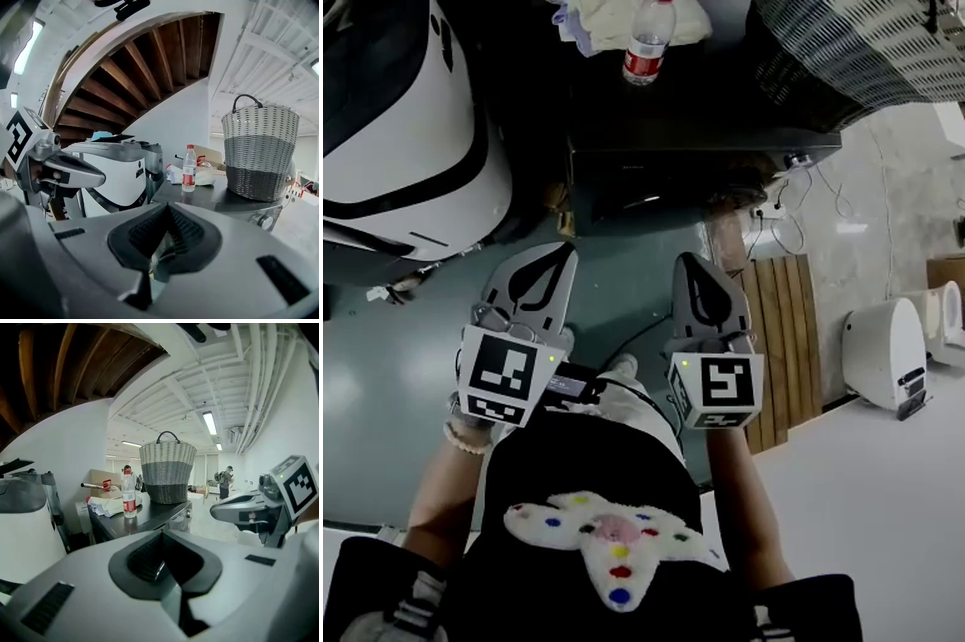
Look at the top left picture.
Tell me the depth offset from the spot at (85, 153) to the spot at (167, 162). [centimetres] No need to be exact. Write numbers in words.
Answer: one hundred thirty-one centimetres
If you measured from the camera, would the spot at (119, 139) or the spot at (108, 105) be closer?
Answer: the spot at (119, 139)
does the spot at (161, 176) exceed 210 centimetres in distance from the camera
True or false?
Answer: false
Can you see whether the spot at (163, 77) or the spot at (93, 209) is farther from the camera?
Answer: the spot at (163, 77)
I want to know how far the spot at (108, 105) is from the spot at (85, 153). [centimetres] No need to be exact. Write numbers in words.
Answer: one hundred three centimetres
